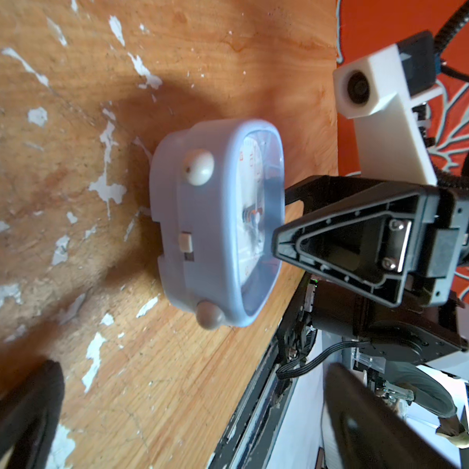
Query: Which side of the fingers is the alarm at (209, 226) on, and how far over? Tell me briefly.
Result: Roughly 4 mm to the right.
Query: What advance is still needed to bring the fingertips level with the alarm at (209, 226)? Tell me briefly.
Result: Close to 28 mm.
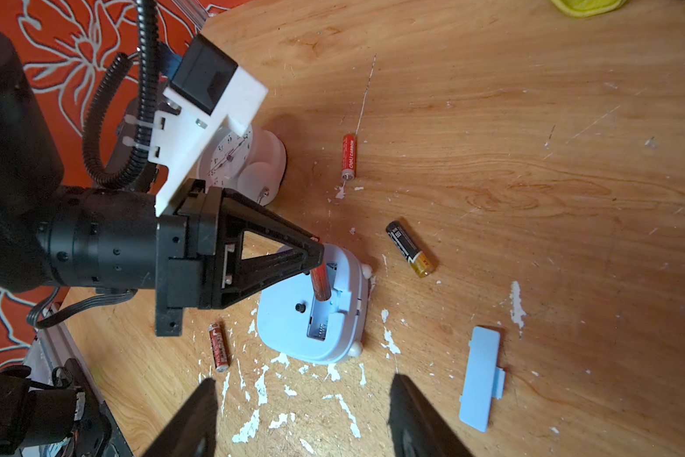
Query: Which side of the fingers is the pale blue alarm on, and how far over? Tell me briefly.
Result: Roughly 19 mm to the left.
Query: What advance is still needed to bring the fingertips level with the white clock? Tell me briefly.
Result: Close to 308 mm.
